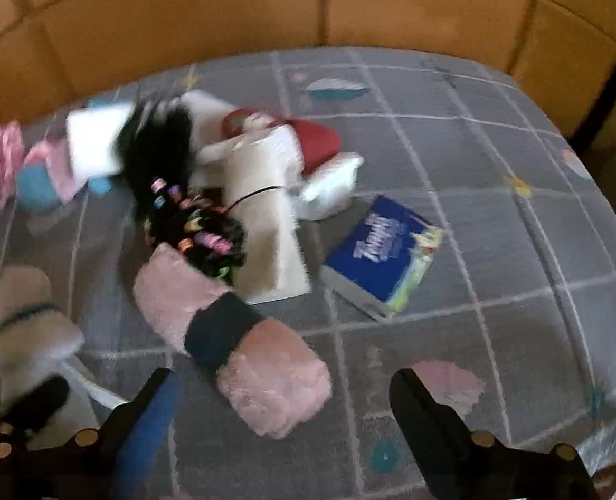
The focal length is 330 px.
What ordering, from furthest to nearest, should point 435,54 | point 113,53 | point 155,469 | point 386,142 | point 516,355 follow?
point 435,54
point 113,53
point 386,142
point 516,355
point 155,469

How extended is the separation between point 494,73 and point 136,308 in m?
0.573

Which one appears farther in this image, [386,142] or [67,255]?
[386,142]

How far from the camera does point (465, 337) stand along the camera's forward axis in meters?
0.191

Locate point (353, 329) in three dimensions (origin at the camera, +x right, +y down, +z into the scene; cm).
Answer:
(2.8, 4.8, 19.3)

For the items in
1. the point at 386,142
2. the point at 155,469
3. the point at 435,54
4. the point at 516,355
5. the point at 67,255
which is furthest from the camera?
the point at 435,54

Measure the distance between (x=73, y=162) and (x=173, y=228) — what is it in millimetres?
119

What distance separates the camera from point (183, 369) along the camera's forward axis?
0.575 ft

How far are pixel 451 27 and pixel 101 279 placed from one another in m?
0.582

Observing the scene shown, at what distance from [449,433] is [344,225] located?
0.589 feet

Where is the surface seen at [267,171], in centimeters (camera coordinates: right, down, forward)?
(-2.5, -4.9, 19.9)

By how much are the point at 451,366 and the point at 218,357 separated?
0.141 metres

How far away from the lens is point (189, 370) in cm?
17.5

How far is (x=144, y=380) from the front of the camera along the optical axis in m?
0.170

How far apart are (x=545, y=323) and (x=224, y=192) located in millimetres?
257

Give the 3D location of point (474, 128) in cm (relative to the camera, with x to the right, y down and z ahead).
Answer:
(18.5, -13.8, 30.8)

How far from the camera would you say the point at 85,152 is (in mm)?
201

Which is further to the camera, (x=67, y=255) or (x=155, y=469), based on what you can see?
(x=67, y=255)

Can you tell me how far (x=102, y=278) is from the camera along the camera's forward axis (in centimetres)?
20.4

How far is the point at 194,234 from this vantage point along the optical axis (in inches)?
6.75

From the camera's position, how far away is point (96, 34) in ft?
0.952

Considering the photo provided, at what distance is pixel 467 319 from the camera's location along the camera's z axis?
198 mm

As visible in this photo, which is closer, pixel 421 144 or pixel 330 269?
pixel 330 269
